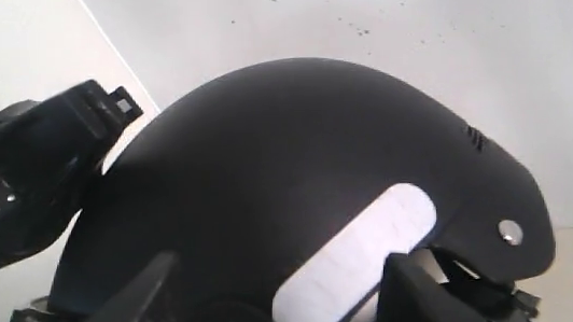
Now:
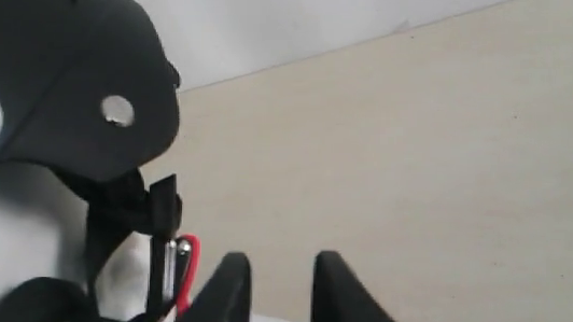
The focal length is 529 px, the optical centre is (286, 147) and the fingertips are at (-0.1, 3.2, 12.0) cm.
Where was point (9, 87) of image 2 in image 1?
[440, 198]
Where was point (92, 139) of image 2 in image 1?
[490, 248]
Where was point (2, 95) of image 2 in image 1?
[436, 202]
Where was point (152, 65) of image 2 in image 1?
[535, 205]
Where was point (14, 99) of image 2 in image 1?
[443, 206]
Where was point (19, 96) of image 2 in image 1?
[446, 205]
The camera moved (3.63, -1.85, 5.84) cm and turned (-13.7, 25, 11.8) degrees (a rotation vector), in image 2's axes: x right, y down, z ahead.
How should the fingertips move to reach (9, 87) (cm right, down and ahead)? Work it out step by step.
Match in image 1: (440, 198)
Lens distortion: small
With the camera's turn undone = (440, 198) rotated by (13.7, -25, -11.8) degrees = (199, 62)
Shift in x = 199 − 9 = 190 px
Pixels from centre = 199 − 286 = -87 px
Depth = (focal length × move right − pixels from centre × move ahead) / shift = (529 × 3.63 − (-87) × 5.84) / 190 = (1920.27 − (-508.08)) / 190 = 2428.35 / 190 = 12.8 cm
Right of the camera = (x − centre x) × depth / focal length = (9 − 286) × 12.8 / 529 = -6.7 cm
Down from the camera = (y − centre y) × depth / focal length = (87 − 147) × 12.8 / 529 = -1.5 cm
Offset = (right, down, depth) − fingertips = (-6.7, -1.5, 12.8) − (-0.1, 3.2, 12.0) = (-6.6, -4.7, 0.8) cm
Between the fingers? no
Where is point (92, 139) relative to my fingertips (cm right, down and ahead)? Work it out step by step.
Match in image 1: (490, 248)
Lens distortion: small
With the camera's turn undone = (490, 248) rotated by (13.7, -25, -11.8) degrees = (252, 99)
Shift in x = 252 − 92 = 160 px
Pixels from centre = 252 − 286 = -34 px
Depth = (focal length × move right − pixels from centre × move ahead) / shift = (529 × 3.63 − (-34) × 5.84) / 160 = (1920.27 − (-198.56)) / 160 = 2118.83 / 160 = 13.2 cm
Right of the camera = (x − centre x) × depth / focal length = (92 − 286) × 13.2 / 529 = -4.8 cm
Down from the camera = (y − centre y) × depth / focal length = (139 − 147) × 13.2 / 529 = -0.2 cm
Offset = (right, down, depth) − fingertips = (-4.8, -0.2, 13.2) − (-0.1, 3.2, 12.0) = (-4.7, -3.4, 1.2) cm
Between the fingers? no
